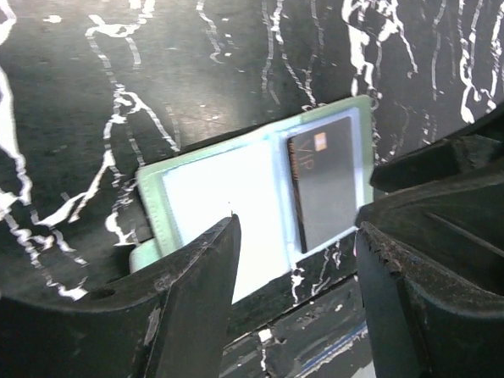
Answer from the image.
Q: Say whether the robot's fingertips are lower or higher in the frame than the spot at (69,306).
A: higher
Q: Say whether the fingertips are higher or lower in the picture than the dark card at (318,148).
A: lower
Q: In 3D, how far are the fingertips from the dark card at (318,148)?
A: 0.094 meters
